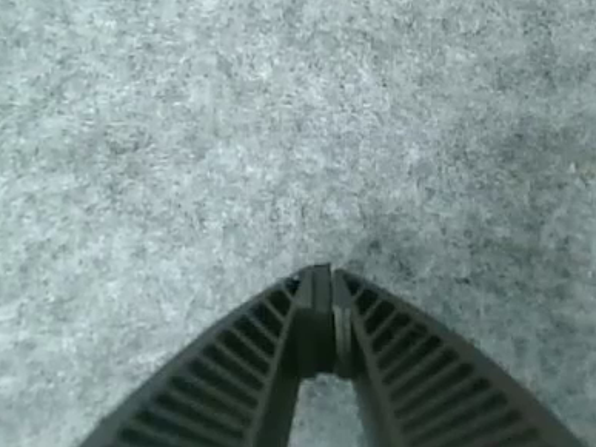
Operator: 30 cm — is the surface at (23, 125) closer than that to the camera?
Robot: yes
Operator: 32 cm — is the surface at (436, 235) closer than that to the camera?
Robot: yes
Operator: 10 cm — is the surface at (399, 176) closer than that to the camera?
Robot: no
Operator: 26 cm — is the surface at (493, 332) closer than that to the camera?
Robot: yes
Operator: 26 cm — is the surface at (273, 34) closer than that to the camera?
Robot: yes
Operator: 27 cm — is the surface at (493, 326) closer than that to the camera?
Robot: yes
